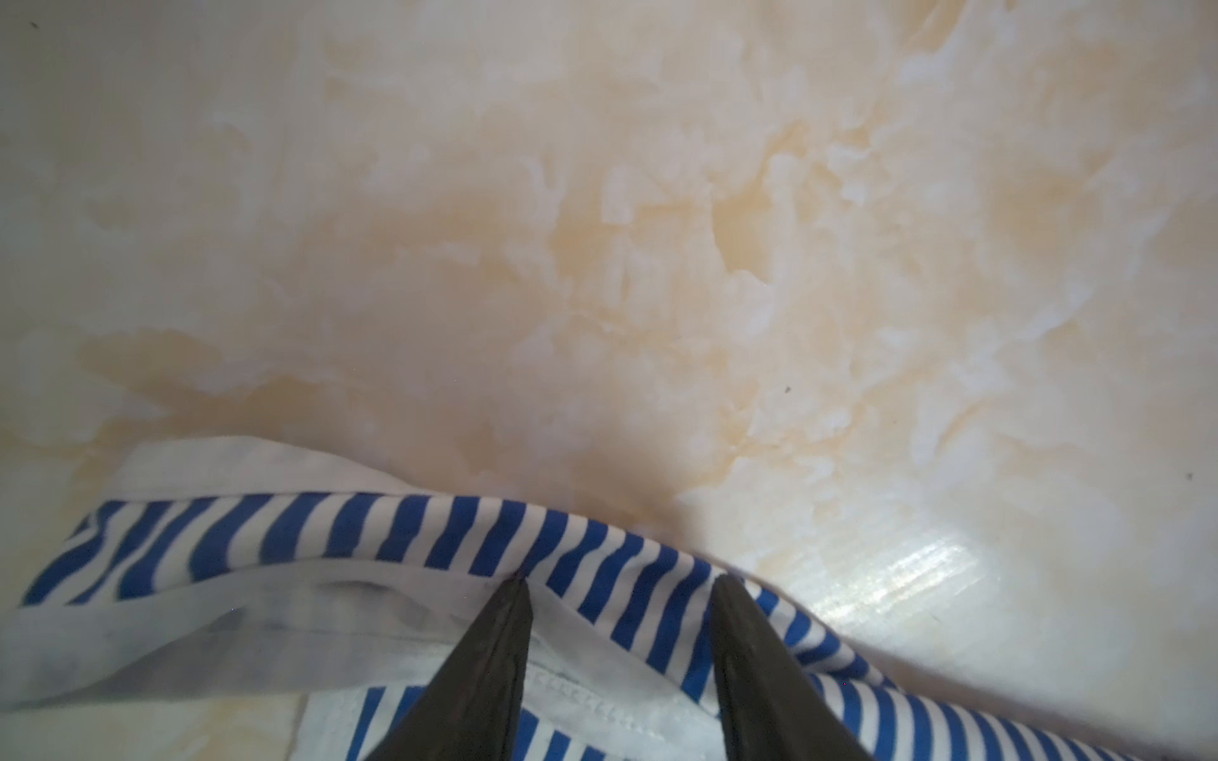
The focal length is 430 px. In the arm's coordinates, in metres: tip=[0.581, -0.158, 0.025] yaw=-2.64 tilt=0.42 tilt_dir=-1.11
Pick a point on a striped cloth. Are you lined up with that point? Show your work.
Striped cloth: pixel (146, 548)
Spot straight below the gripper: (612, 602)
Error right in the picture ~ -0.097 m
Error up in the picture ~ 0.016 m
Picture right, in the arm's axes = (cos(yaw), sin(yaw)) = (cos(-2.64), sin(-2.64)) = (-0.877, -0.481)
Picture up, in the arm's axes = (-sin(yaw), cos(yaw)) = (0.481, -0.877)
Move = error right * picture right + error up * picture up = -0.097 * (-0.877, -0.481) + 0.016 * (0.481, -0.877) = (0.093, 0.033) m
New position = tip + move = (0.581, -0.158) + (0.093, 0.033) = (0.674, -0.125) m
Distance to move = sqrt(0.093**2 + 0.033**2) = 0.099 m
Lined up (within 0.02 m)? 0.099 >= 0.02, so no
